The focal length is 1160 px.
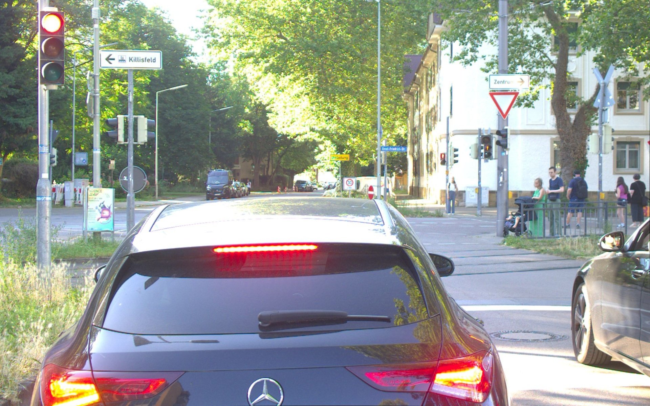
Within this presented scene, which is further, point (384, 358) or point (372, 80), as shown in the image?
point (372, 80)

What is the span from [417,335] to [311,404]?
0.51 m

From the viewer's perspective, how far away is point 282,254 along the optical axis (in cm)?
397

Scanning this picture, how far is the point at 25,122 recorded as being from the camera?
58.6m

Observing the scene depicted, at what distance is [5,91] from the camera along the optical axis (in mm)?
57944

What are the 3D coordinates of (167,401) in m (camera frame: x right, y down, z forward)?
(-0.48, 0.63, 3.62)

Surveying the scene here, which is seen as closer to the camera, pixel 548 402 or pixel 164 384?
pixel 164 384

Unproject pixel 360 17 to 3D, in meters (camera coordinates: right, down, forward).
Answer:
(2.06, -9.85, 63.53)

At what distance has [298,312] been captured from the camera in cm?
389

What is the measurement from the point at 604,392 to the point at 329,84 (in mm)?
58467

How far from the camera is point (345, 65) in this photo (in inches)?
2477

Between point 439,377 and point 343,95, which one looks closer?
point 439,377

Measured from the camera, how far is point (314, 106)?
246ft

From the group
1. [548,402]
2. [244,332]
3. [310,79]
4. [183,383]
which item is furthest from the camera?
[310,79]

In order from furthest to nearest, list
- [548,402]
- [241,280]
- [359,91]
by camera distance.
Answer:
[359,91] > [548,402] > [241,280]

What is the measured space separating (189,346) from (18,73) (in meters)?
57.7

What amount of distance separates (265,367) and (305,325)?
0.29m

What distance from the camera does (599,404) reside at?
304 inches

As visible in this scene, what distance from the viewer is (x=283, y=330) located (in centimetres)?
374

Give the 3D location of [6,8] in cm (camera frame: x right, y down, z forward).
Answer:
(-1753, -1046, 6433)

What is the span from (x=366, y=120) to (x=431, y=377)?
61.9m

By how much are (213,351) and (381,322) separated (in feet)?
1.85

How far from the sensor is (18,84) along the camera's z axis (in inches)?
2300
